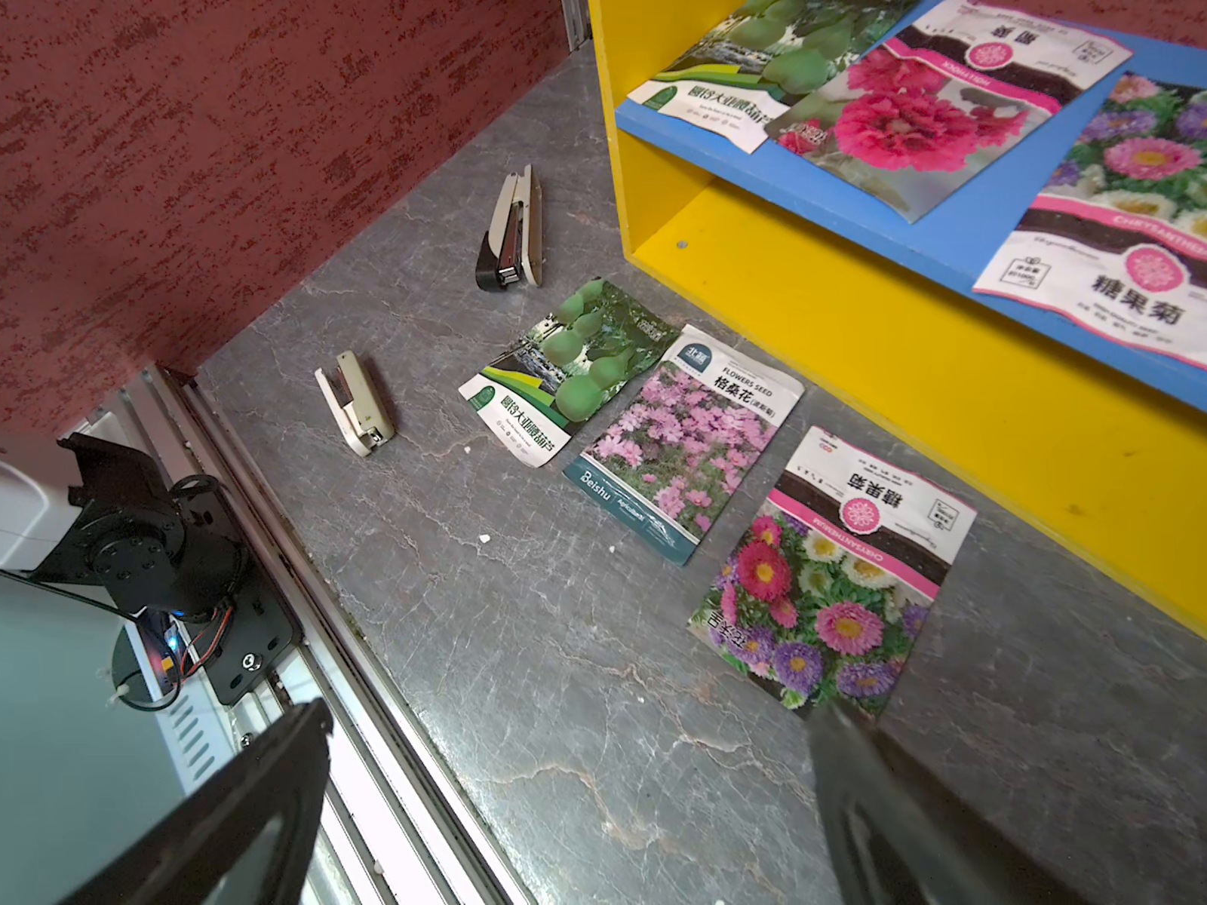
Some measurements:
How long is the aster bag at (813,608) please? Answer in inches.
I'd guess 6.6 inches.
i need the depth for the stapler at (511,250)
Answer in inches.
Approximately 20.1 inches.
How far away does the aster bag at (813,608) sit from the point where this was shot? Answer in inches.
That's 13.0 inches.
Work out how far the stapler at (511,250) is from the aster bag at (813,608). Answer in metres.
Somewhere around 0.397 metres.
